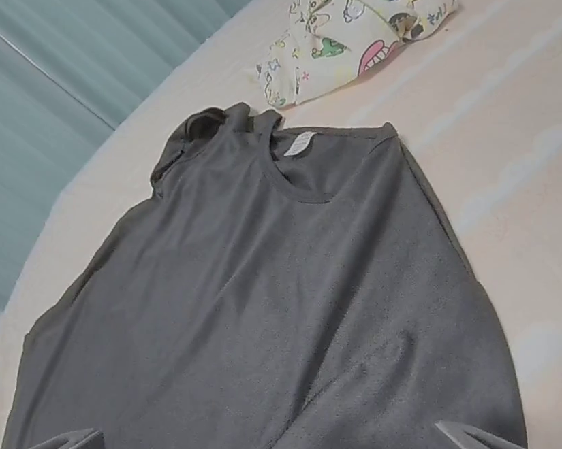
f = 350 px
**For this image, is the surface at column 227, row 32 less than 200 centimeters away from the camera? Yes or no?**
yes

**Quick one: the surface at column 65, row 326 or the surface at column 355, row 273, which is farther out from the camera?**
the surface at column 65, row 326

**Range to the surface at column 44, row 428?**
around 30.3 centimeters

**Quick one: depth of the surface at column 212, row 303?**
around 25.2 centimeters

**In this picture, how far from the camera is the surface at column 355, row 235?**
around 20.5 centimeters

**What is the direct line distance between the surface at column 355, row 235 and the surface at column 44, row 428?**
around 38.8 centimeters

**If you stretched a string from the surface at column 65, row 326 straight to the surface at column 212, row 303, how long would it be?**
around 30.6 centimeters

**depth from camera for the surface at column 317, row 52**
around 36.3 centimeters

